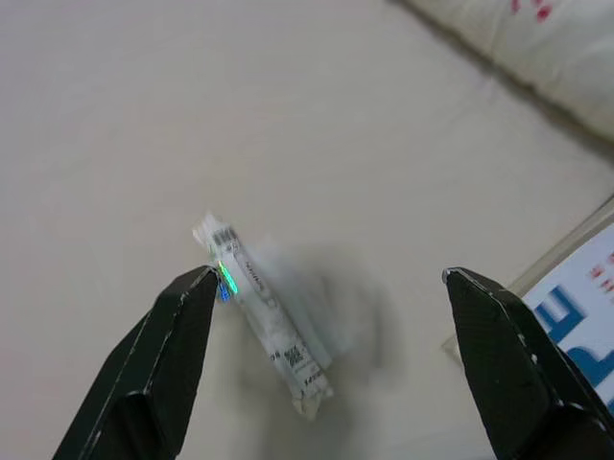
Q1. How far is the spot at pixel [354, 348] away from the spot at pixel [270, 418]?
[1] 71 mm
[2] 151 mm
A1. [1] 71 mm

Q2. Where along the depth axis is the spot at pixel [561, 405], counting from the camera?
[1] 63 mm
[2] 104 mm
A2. [1] 63 mm

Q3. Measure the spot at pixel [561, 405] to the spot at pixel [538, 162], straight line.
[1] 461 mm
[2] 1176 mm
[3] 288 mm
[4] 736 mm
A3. [3] 288 mm

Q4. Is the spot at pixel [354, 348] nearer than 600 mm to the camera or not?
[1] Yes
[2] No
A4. [1] Yes

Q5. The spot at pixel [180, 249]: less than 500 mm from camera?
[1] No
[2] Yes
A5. [2] Yes

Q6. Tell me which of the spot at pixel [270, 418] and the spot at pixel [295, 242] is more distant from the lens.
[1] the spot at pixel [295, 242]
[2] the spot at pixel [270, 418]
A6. [1] the spot at pixel [295, 242]

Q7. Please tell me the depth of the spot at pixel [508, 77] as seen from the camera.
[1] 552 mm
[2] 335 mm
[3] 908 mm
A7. [2] 335 mm

